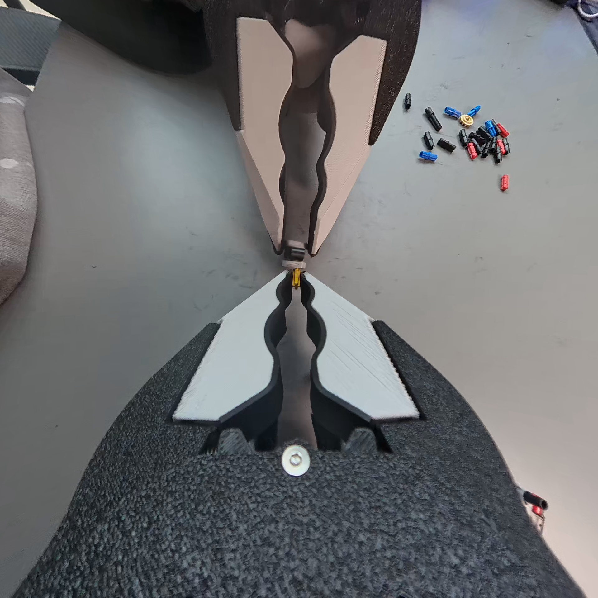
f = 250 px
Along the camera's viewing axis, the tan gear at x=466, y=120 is 23.6 centimetres out.
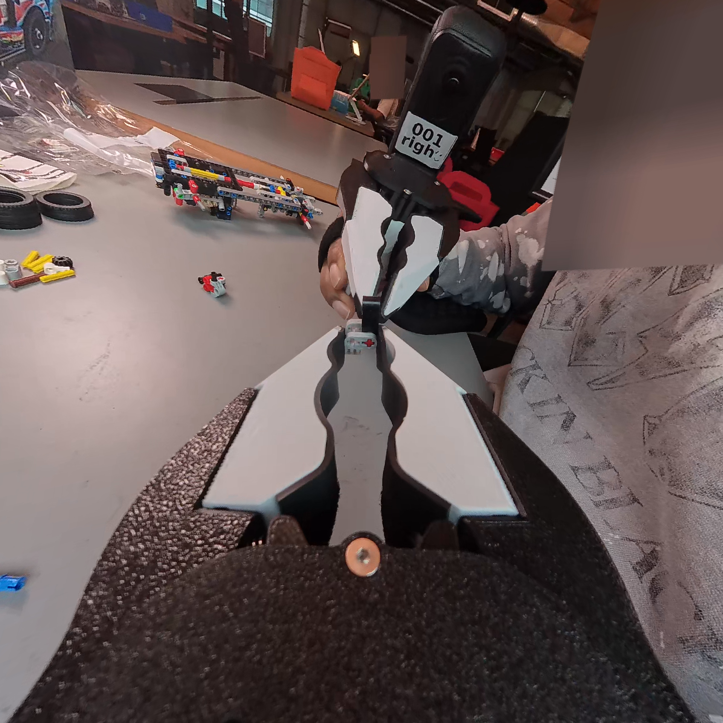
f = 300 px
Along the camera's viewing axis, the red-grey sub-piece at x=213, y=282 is 29.5 centimetres out.
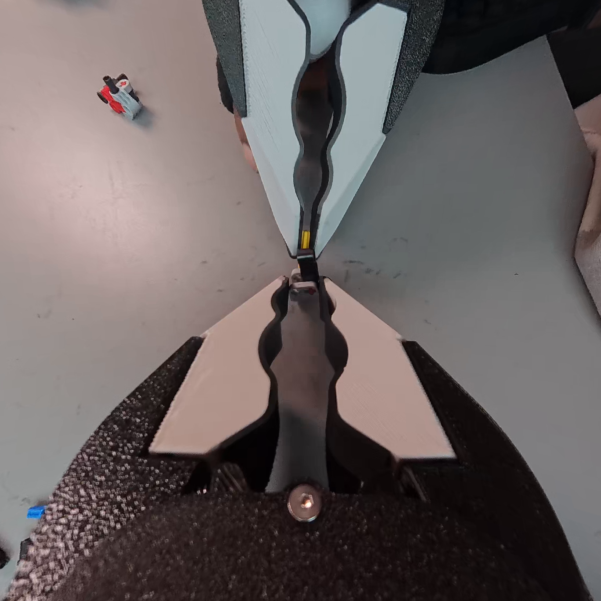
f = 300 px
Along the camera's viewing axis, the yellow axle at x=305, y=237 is 15.3 centimetres out.
